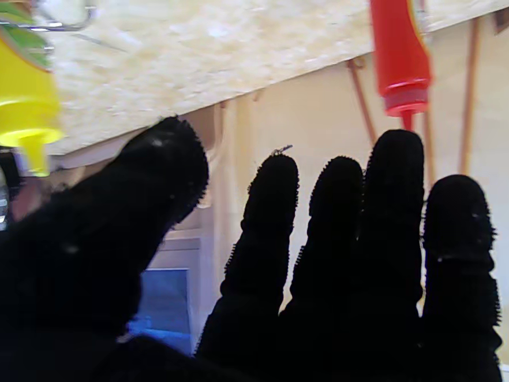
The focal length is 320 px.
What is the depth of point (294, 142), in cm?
53.6
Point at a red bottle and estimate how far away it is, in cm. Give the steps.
Location: (399, 58)
Opposite edges: (375, 67), (430, 61)
Apparent size = √((430 - 375)² + (67 - 61)²) = 55 px
Actual size ≈ 4.4 cm
Distance from the camera = focal length · actual size / apparent size = 320 · 4.4 / 55 = 25.6 cm
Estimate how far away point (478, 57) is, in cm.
41.5
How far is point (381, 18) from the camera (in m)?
0.27
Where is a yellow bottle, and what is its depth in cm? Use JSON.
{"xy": [12, 86], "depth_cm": 19.0}
